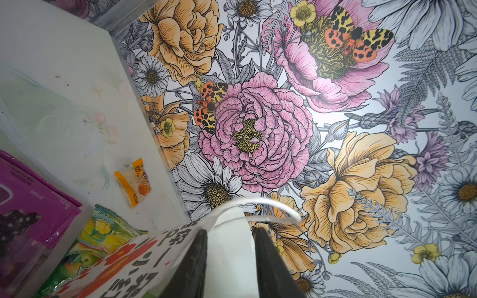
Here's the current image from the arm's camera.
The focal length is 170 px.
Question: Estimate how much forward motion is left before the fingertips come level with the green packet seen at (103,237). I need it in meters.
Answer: 0.150

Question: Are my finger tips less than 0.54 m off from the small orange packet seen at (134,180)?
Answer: yes

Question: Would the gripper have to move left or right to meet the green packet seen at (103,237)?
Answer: left

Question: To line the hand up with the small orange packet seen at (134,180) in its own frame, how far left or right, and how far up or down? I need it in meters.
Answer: 0.242 left, 0.180 down

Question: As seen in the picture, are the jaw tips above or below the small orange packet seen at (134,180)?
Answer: below

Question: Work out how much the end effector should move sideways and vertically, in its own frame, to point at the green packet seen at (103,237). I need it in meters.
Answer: 0.241 left, 0.203 down

